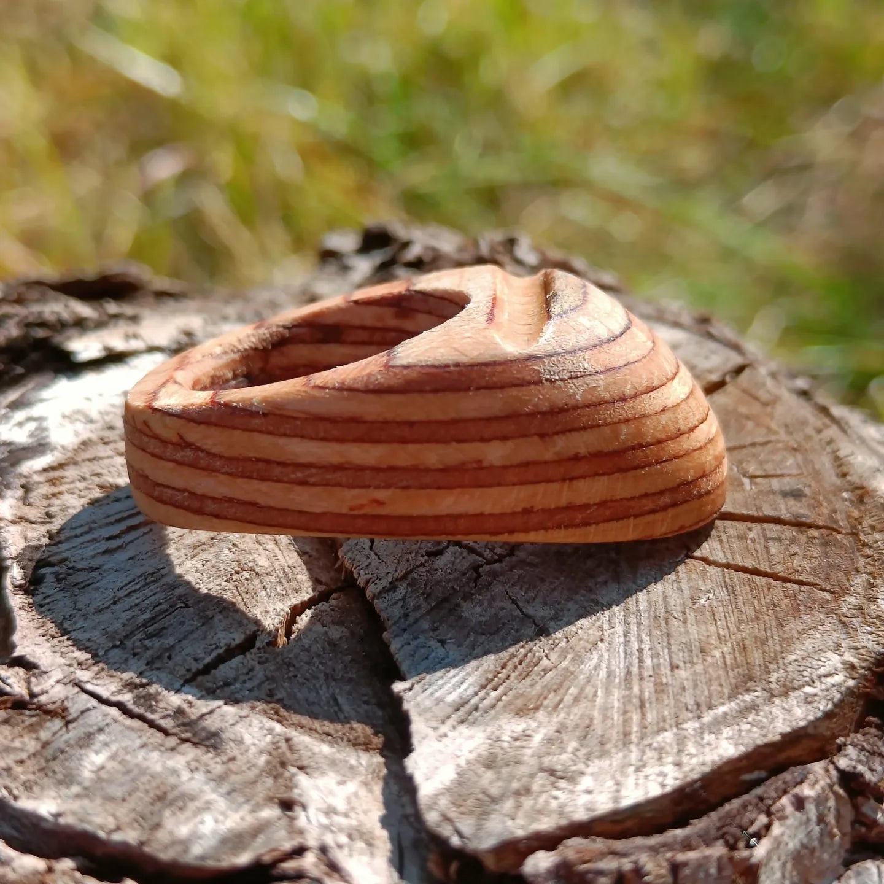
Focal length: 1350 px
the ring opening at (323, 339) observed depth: 10.1 cm
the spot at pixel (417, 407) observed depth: 8.4 cm
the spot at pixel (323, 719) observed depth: 8.1 cm
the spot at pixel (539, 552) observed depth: 9.3 cm
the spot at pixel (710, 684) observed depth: 8.2 cm
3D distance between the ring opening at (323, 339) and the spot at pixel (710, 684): 3.9 cm
